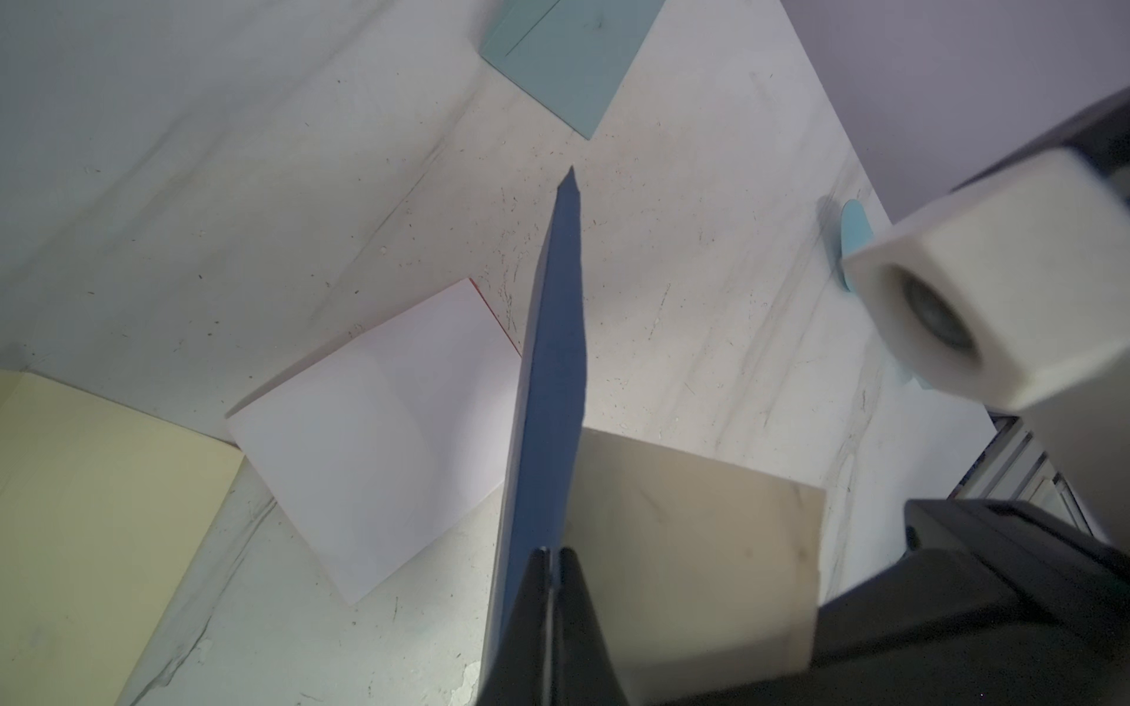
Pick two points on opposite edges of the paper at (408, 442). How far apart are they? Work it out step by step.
Actual span ≈ 12.9 cm
Edge pixels: (343, 346), (459, 517)
Span in the image = sqrt((459 - 343)^2 + (517 - 346)^2) = 207 px
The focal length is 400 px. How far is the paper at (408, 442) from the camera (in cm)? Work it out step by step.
Depth = focal length * actual span / span in the image = 400 * 12.9 / 207 = 24.9 cm
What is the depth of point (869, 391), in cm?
41.0
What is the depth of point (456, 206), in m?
0.299
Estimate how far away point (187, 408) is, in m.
0.226
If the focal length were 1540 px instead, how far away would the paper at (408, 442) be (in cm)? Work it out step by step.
Depth = focal length * actual span / span in the image = 1540 * 12.9 / 207 = 96.0 cm
